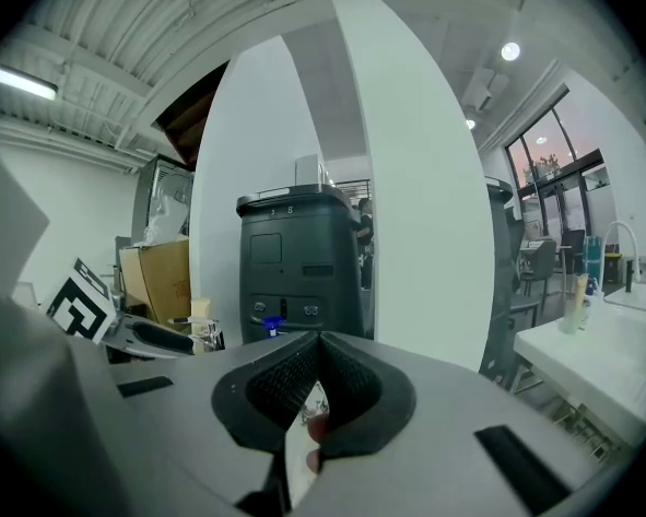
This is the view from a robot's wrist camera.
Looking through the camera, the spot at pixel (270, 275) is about sixty-six centimetres away.
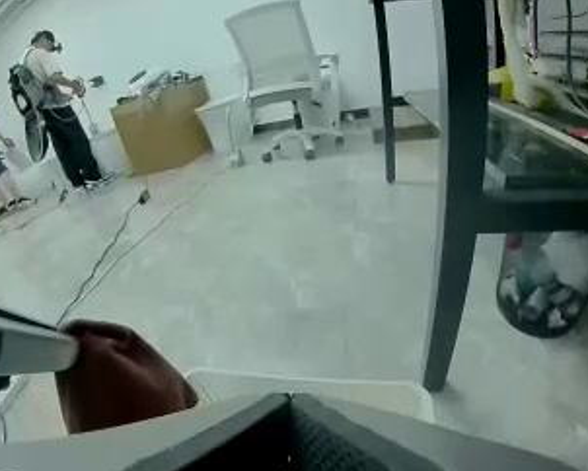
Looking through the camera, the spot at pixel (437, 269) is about thirty-four centimetres away.
